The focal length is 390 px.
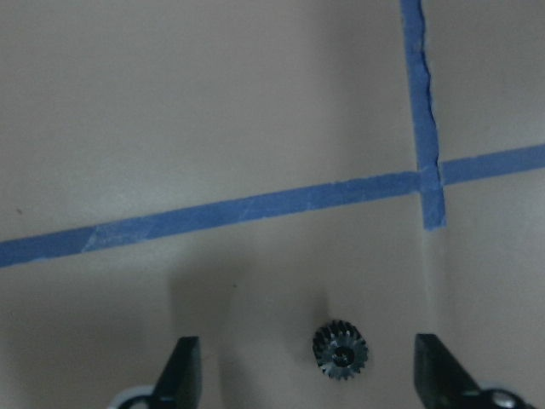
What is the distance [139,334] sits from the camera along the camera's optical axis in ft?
0.540

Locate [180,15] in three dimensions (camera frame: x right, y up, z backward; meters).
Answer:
(-0.036, 0.072, -0.149)

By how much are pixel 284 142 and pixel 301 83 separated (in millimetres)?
24

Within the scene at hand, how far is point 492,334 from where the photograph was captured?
178mm

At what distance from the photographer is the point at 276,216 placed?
0.533 ft

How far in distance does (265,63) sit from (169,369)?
115mm

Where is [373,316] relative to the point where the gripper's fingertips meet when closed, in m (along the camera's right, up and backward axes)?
(0.030, 0.009, -0.012)

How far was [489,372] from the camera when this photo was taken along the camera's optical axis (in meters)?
0.181

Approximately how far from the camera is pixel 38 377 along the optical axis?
0.538 ft

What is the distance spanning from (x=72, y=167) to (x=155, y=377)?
9.3cm

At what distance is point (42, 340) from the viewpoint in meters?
0.162

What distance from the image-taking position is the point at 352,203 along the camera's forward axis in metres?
0.164

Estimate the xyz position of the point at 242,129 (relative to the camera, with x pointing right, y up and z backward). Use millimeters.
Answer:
(-13, 30, -157)

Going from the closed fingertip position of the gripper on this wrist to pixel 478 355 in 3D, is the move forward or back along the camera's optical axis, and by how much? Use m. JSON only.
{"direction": "forward", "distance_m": 0.019}

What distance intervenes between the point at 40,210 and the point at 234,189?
7.6 centimetres

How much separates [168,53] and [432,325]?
0.159m

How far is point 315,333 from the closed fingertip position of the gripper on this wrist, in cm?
1.2

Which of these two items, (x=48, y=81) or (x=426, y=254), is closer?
(x=48, y=81)

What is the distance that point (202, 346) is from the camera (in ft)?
0.550

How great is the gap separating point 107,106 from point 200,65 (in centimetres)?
3.9

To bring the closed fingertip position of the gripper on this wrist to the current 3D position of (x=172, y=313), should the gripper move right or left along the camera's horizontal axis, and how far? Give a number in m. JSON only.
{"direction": "left", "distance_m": 0.055}

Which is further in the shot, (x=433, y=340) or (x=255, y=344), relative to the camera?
(x=255, y=344)

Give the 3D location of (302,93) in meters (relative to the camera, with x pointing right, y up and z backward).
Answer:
(0.011, 0.045, -0.156)

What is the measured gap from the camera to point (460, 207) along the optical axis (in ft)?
0.553
